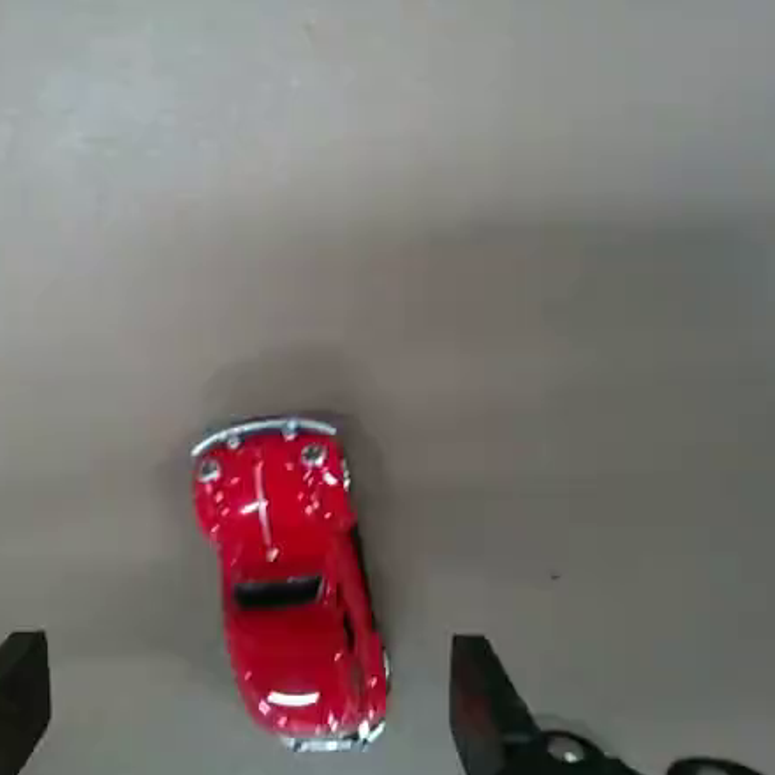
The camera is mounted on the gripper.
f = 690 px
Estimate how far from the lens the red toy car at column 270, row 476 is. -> It's about 19.2 cm away.
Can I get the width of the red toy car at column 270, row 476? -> Somewhere near 4.2 cm.
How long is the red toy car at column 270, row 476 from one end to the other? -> 10.7 cm.
